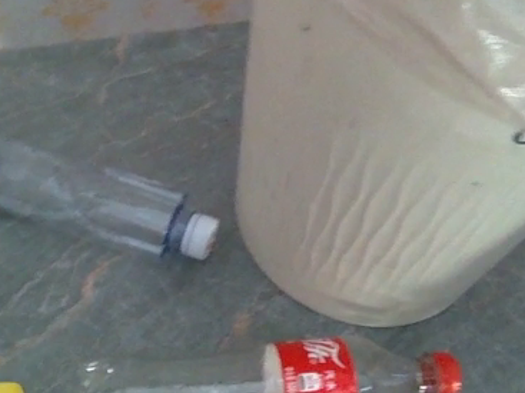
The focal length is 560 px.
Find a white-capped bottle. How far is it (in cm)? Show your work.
Location: (119, 207)
Endpoints: (81, 234), (102, 168)
Size in pixels = √((102 − 81)² + (234 − 168)²) = 69 px
Physical size ≈ 5.3 cm
Depth = focal length × physical size / size in pixels = 560 × 5.3 / 69 = 43.0 cm
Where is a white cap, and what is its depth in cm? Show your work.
Location: (198, 240)
Endpoints: (192, 258), (207, 214)
Size in pixels = √((207 − 192)² + (258 − 214)²) = 46 px
Physical size ≈ 3.3 cm
Depth = focal length × physical size / size in pixels = 560 × 3.3 / 46 = 40.2 cm
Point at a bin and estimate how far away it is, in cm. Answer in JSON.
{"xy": [405, 55], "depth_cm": 22.7}
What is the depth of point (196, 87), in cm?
56.2
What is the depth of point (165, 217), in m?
0.40
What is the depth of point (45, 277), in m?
0.41
